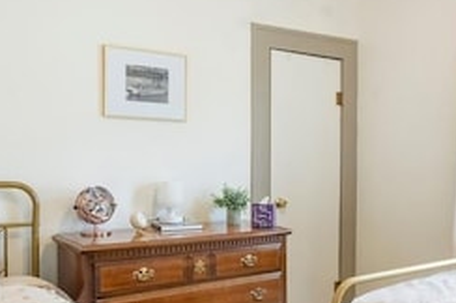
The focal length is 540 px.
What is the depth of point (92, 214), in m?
2.808
